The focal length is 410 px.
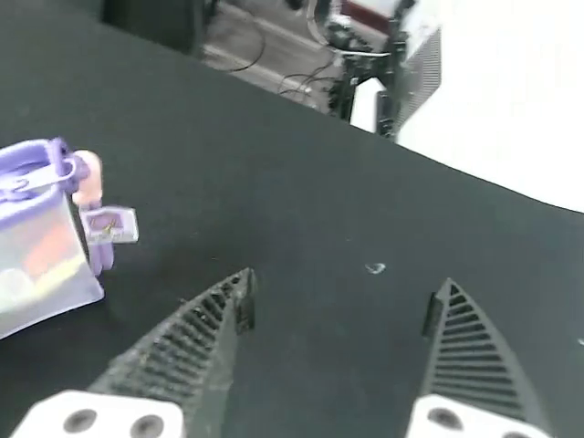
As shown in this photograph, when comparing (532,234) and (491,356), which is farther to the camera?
(532,234)

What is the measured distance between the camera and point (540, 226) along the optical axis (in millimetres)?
523

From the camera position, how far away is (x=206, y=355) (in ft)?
0.311

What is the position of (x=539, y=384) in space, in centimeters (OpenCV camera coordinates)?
(26.7, 18.1, 43.8)

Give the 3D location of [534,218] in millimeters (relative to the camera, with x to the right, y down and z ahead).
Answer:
(312, 7, 525)

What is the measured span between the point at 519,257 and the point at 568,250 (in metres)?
0.084

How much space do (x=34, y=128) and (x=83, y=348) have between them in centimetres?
20.3

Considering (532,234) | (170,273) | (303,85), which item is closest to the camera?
(170,273)

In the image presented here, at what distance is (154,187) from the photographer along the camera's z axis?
0.392m

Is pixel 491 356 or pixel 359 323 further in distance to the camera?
pixel 359 323

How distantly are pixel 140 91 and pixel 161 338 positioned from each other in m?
0.380

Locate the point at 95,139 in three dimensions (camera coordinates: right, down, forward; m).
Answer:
(-0.180, -0.070, 0.392)

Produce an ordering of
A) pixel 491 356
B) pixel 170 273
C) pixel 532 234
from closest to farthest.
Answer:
pixel 491 356 < pixel 170 273 < pixel 532 234

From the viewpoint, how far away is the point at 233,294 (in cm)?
11.4

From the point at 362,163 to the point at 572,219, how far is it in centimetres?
30.4

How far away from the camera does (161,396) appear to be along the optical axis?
84 millimetres

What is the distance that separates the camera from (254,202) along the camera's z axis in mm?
419

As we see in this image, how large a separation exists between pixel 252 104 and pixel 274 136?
0.145 ft

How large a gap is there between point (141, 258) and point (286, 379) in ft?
0.543

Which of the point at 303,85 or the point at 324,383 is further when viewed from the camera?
the point at 303,85

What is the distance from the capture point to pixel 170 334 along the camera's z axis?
0.325 ft

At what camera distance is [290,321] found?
385mm

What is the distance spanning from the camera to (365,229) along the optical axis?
446mm
